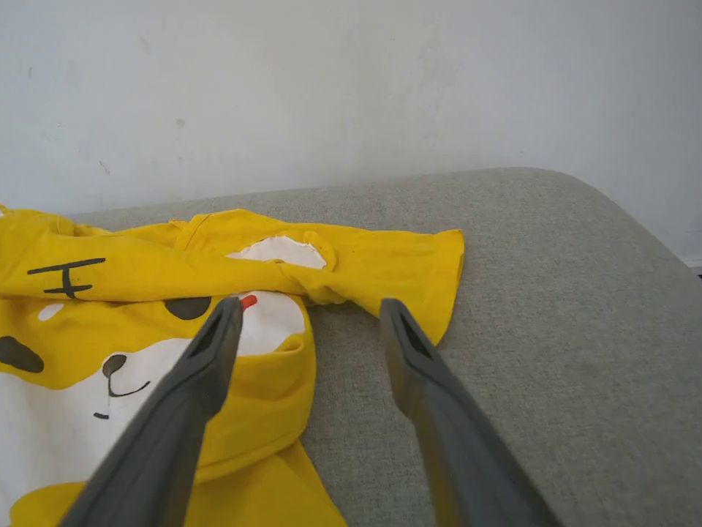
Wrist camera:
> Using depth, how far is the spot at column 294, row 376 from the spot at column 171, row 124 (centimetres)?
That's roughly 39.3 cm.
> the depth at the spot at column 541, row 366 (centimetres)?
Depth: 20.5 cm.
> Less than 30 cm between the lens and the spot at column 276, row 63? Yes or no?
No.
